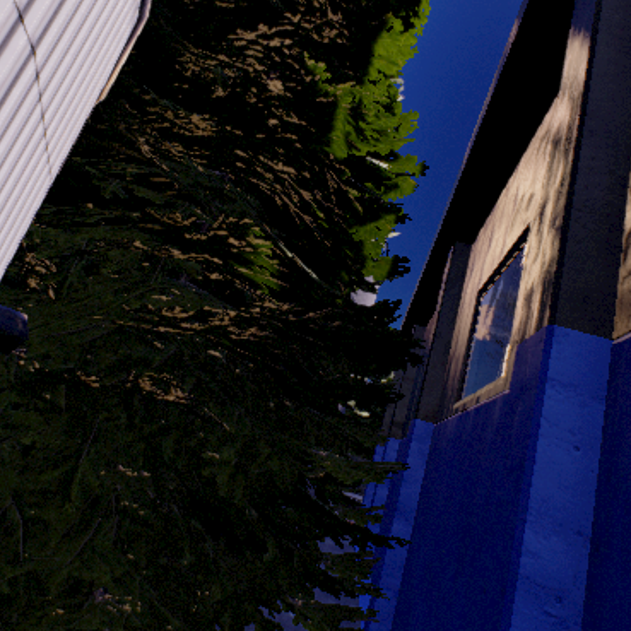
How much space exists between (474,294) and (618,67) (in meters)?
7.77

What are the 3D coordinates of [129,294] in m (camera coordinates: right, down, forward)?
(-2.02, -0.26, 5.91)

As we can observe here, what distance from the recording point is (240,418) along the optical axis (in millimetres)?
6588

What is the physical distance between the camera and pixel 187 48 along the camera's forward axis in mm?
7298

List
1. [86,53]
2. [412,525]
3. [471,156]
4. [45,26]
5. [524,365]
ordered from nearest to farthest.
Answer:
[45,26], [86,53], [524,365], [471,156], [412,525]

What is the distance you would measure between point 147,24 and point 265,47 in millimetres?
1985

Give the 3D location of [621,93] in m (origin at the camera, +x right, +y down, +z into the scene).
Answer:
(2.99, -2.19, 5.13)

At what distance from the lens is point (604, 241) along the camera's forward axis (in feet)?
15.7

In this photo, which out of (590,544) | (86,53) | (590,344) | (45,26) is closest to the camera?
(45,26)

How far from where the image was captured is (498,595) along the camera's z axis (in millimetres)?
4410

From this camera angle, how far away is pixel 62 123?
2791mm

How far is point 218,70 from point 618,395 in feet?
18.8

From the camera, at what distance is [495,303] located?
10690 millimetres

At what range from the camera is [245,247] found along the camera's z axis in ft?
16.6

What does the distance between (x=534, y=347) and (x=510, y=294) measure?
15.9 ft

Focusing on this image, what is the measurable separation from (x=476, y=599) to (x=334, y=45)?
21.9ft

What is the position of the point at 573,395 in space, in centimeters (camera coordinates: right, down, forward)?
(204, 59, 450)

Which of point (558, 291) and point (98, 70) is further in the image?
point (558, 291)

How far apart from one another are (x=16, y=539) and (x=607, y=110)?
6722 mm

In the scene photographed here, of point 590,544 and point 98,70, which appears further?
point 590,544

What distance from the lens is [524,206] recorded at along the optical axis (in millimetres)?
9388

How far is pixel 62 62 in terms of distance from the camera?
225cm
